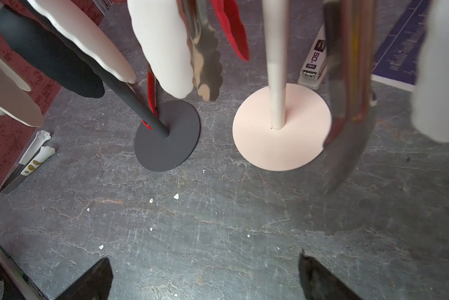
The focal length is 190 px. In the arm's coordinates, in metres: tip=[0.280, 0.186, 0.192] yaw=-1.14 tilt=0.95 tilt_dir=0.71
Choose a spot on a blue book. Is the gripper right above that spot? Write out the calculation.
Blue book: at (395, 59)
Where the gripper would land: (255, 264)
Error right in the picture: about 0.215 m
Error up in the picture: about 0.236 m
Picture right, in the arm's axes = (cos(yaw), sin(yaw)) = (cos(-1.14), sin(-1.14)) = (0.418, -0.909)
Picture up, in the arm's axes = (-sin(yaw), cos(yaw)) = (0.909, 0.418)
Move = error right * picture right + error up * picture up = 0.215 * (0.418, -0.909) + 0.236 * (0.909, 0.418) = (0.304, -0.097) m
Goal = tip + move = (0.280, 0.186) + (0.304, -0.097) = (0.584, 0.089) m
Length of the move = sqrt(0.304^2 + (-0.097)^2) = 0.319 m
Lined up (within 0.02 m)? 0.319 >= 0.02, so no
